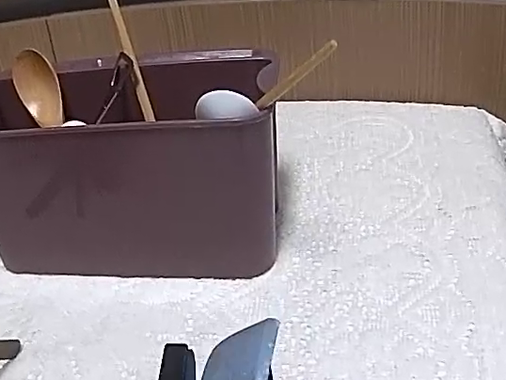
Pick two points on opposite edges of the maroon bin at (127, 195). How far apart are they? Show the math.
Physical span ≈ 13.4 cm
Opposite edges: (109, 275), (110, 58)
Span in the image = sqrt((110 - 109)^2 + (275 - 58)^2) = 217 px
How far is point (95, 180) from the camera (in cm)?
30.6
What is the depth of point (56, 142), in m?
0.294
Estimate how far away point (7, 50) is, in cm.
54.5
